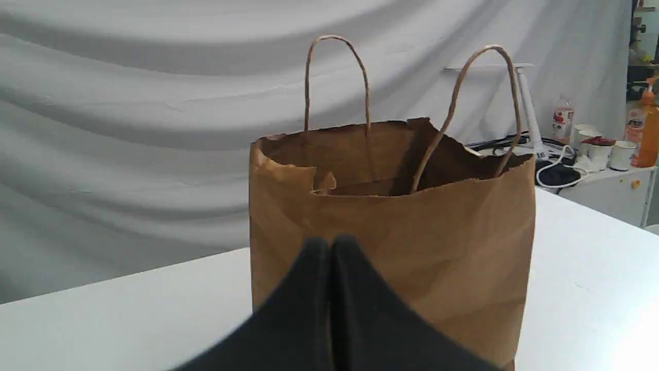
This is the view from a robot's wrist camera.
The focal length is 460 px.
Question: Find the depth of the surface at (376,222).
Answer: Roughly 0.307 m from the viewpoint.

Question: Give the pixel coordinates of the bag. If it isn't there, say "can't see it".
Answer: (412,236)

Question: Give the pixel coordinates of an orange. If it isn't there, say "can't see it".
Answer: can't see it

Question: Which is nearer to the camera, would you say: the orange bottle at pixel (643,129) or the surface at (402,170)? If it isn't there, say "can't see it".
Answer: The closer one is the surface at (402,170).

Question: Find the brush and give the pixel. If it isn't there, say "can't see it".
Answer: can't see it

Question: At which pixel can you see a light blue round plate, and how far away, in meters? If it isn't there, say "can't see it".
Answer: can't see it

